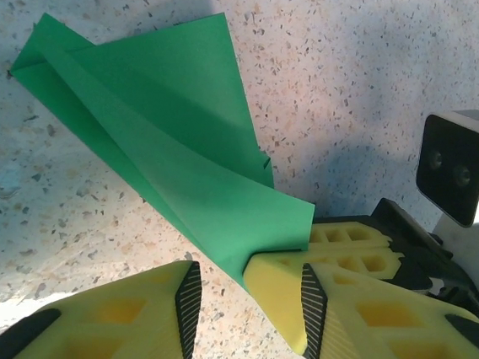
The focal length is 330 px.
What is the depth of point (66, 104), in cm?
10.1
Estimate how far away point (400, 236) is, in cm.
16.3
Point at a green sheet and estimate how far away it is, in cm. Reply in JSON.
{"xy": [154, 100], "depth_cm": 12.0}
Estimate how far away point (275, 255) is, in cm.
13.8
